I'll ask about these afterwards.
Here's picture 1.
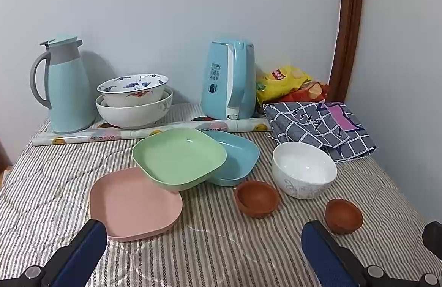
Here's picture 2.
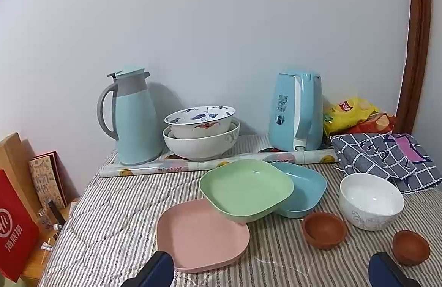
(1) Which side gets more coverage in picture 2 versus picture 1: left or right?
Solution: Left.
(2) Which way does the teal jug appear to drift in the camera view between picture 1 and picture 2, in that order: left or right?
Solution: Right.
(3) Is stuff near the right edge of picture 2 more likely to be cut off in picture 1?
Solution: No.
